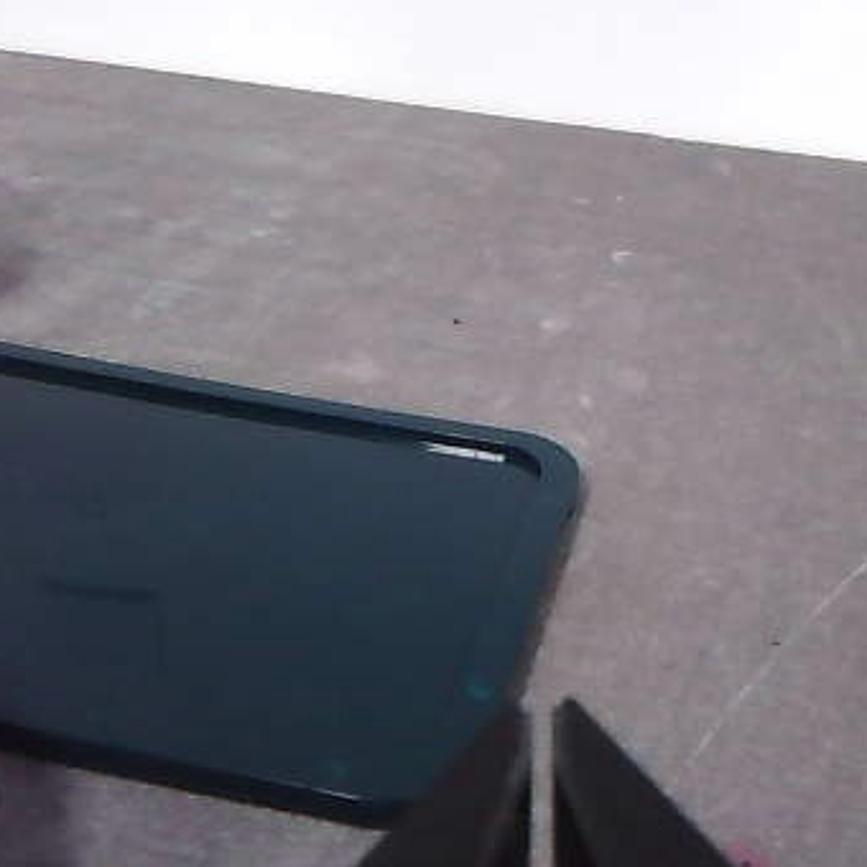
Q: Tell me whether the jaws would still fall short of the flat black tray located at (156, 562) once pushed 25 cm along their axis. Write 1 for yes and 0 for no.
A: 0
Q: For alignment with the flat black tray located at (156, 562), would you move the gripper left or right?
A: left
